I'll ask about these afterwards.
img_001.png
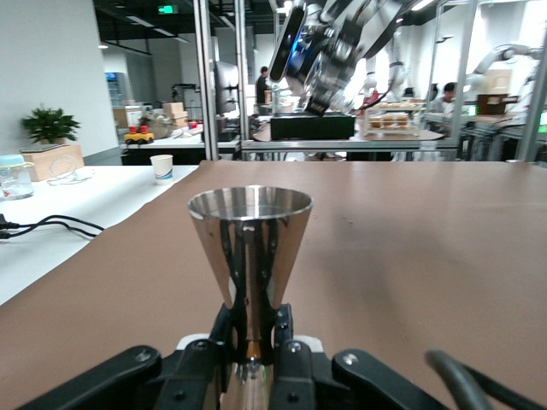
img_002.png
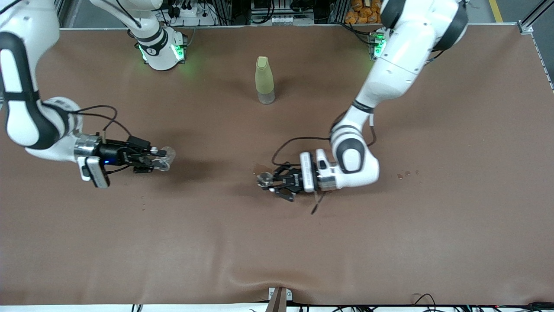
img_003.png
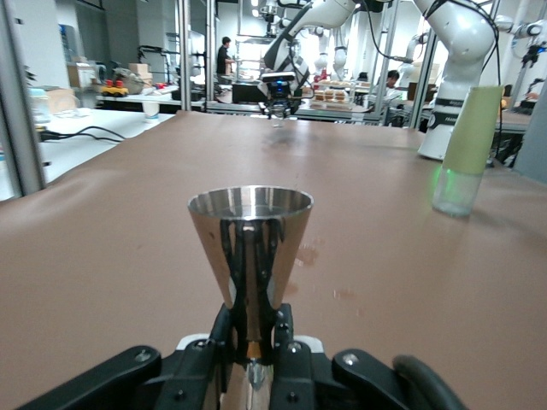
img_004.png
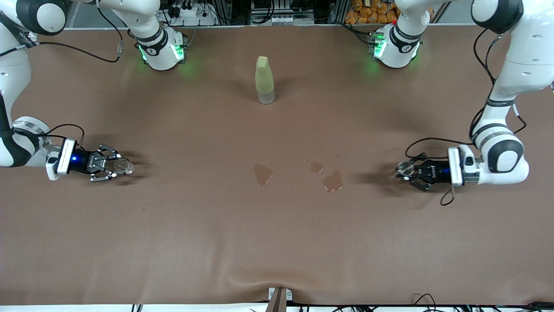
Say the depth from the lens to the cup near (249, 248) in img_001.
10.8 centimeters

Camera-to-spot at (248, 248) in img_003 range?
10.9 centimeters

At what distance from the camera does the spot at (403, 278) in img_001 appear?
47.4 centimeters

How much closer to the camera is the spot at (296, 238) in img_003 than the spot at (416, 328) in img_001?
25.5 centimeters

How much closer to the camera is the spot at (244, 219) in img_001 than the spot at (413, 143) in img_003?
120.4 centimeters

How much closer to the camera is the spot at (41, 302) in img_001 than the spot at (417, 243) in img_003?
8.4 centimeters

